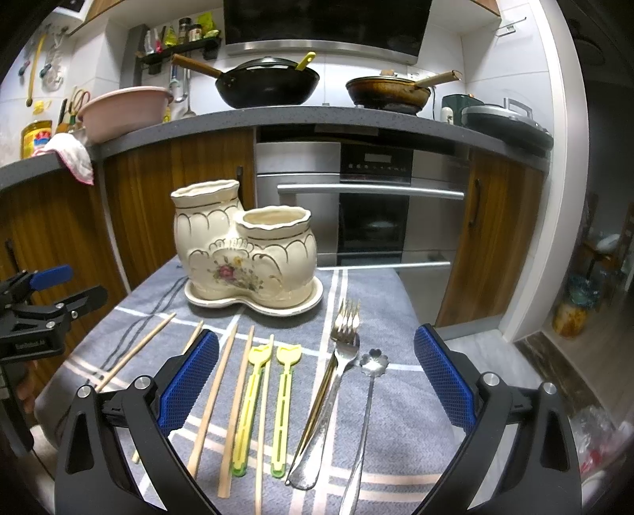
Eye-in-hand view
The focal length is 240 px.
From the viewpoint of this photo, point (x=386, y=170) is 56.2 cm away.
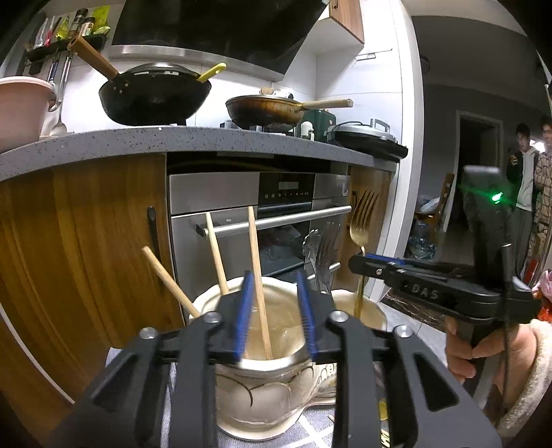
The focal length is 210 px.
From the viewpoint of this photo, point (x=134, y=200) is 30.4 cm away.
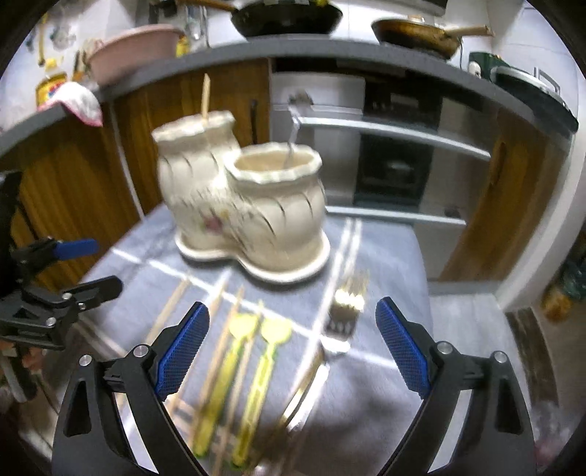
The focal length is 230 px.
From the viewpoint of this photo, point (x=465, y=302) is 73.8 cm away.
